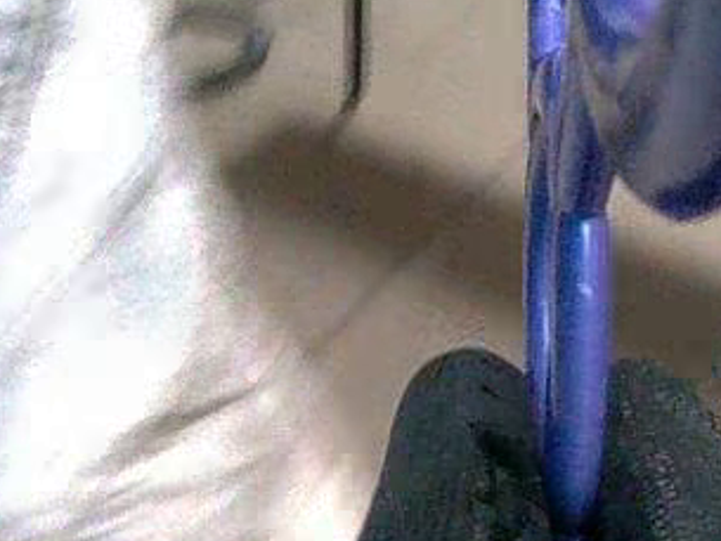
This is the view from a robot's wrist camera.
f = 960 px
**Where along the depth axis is point (384, 485), counting from the camera?
A: 12 cm
B: 4 cm
C: 7 cm**
C

**Find the real distance, not the image one, between point (575, 220) and point (693, 480).
A: 1 cm
B: 2 cm**
B

**Where along the depth axis is point (471, 393), counting from the camera?
A: 8 cm
B: 5 cm**
A

**Judge whether point (601, 459) lies more than 18 cm away from the camera.
A: Yes
B: No**
B

**Which is closer to the camera if you compare point (36, 185) and point (693, 480)?
A: point (693, 480)
B: point (36, 185)**
A

